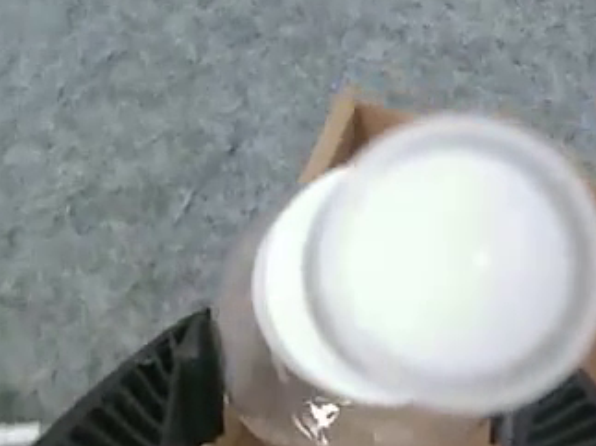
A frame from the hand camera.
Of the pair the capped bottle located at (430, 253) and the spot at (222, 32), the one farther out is the spot at (222, 32).
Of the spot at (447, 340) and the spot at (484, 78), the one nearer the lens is the spot at (447, 340).
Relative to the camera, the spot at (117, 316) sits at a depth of 9.2 in.
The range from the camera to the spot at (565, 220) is 2.7 in.
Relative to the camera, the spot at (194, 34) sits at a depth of 10.9 in.
